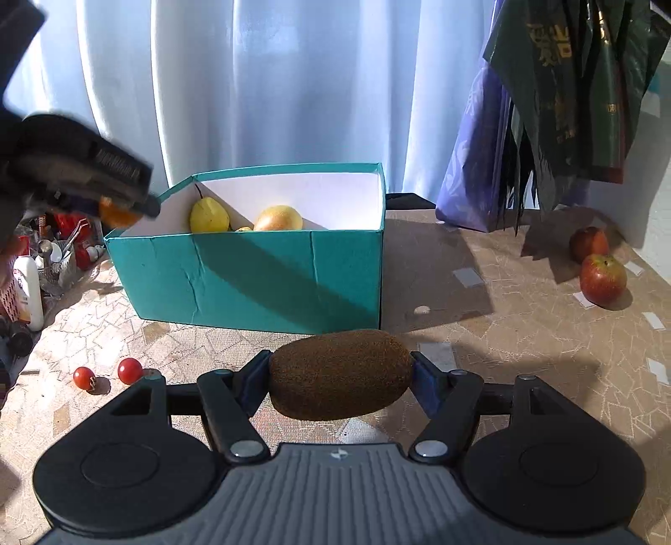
The z-distance from the camera to the spot at (365,97) is 50.9 centimetres.
The distance between the lens and the spot at (430,180) is 60.7 centimetres.
The box near (260,276) lies at a distance from the brown kiwi near (340,372) of about 16.5 centimetres.
Taking depth into account, the spot at (365,97) and the spot at (396,419) are 53.3 centimetres apart.
The estimated depth of the box near (260,276) from the camera is 26.0 centimetres.
